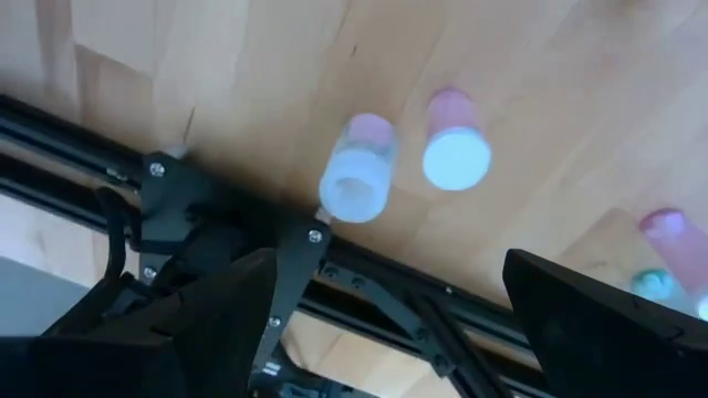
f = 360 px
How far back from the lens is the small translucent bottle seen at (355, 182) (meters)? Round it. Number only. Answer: 0.16
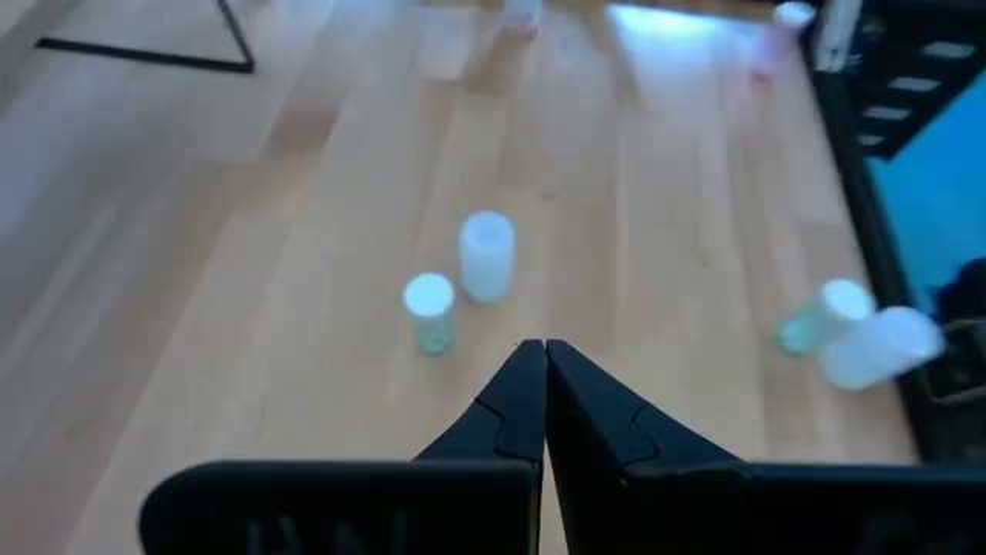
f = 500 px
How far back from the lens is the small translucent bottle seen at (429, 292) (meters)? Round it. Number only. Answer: 0.27
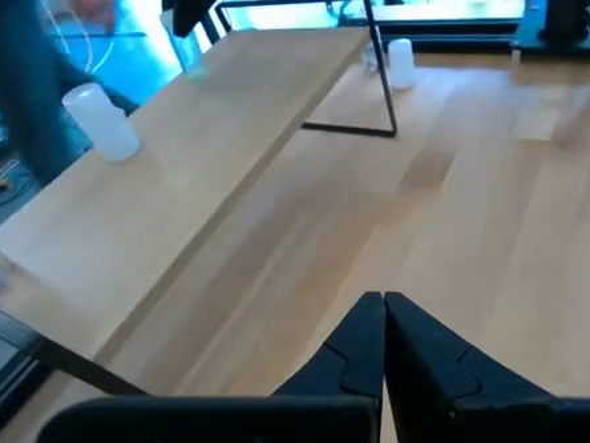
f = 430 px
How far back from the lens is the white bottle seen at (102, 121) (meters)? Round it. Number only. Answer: 0.36
